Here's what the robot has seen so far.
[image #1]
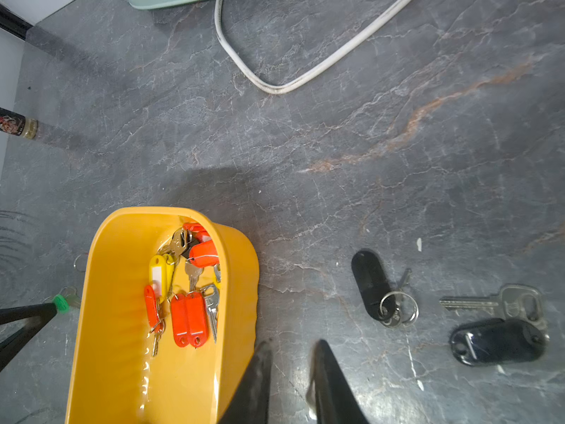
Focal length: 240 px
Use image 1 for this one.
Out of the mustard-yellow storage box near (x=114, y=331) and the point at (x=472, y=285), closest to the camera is the point at (x=472, y=285).
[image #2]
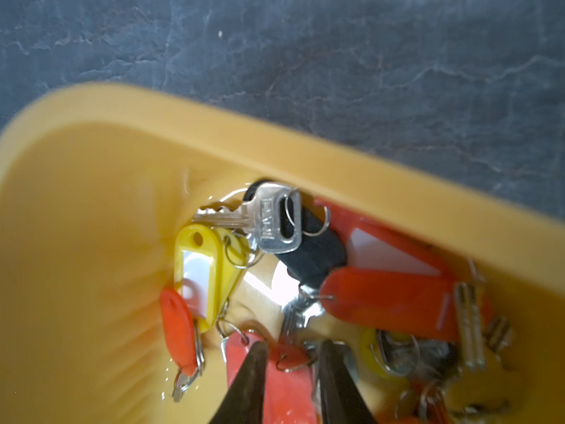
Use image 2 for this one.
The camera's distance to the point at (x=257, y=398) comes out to 3 inches.
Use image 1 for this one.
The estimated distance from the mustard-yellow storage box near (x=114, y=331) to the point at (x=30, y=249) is 13 inches.
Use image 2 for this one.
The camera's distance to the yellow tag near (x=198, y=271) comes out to 4 inches.
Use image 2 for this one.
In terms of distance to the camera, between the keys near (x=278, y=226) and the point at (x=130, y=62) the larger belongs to the point at (x=130, y=62).
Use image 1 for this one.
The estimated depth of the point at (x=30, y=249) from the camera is 17 inches.
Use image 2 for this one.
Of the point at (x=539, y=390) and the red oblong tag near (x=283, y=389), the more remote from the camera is the red oblong tag near (x=283, y=389).
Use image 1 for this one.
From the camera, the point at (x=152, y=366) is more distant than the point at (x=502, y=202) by 5 inches.
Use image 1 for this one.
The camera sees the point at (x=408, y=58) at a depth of 7 inches.
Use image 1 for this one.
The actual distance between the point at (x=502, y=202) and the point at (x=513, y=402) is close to 5 inches.
